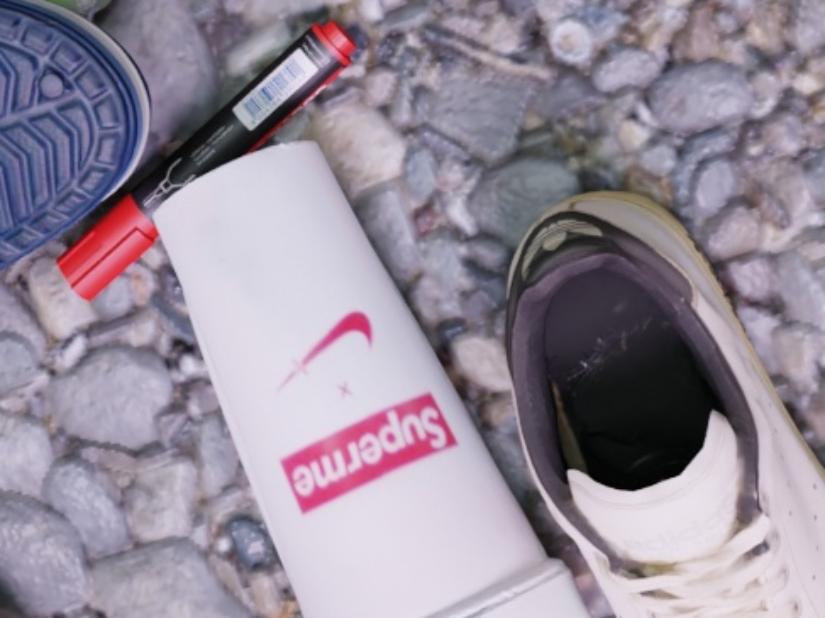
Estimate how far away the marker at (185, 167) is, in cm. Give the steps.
Edge pixels: (67, 283), (349, 29)
Physical size across the line of sight ≈ 14.7 cm
Size in pixels = √((349 - 67)² + (283 - 29)²) = 380 px
Focal length ≈ 1550 px
Depth = focal length × physical size / size in pixels = 1550 × 14.7 / 380 = 60.0 cm
